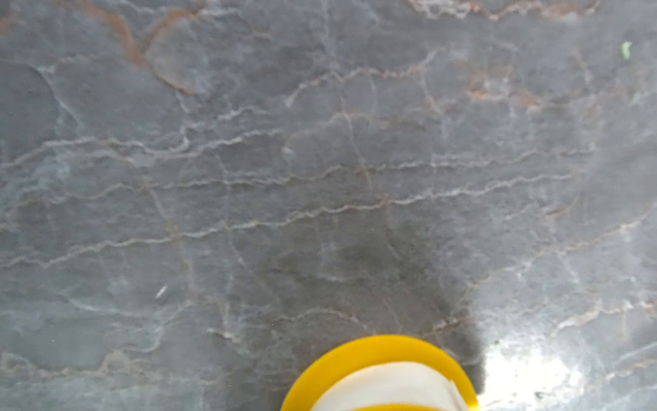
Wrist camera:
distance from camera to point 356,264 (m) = 0.092
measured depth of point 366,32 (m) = 0.082
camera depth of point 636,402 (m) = 0.095
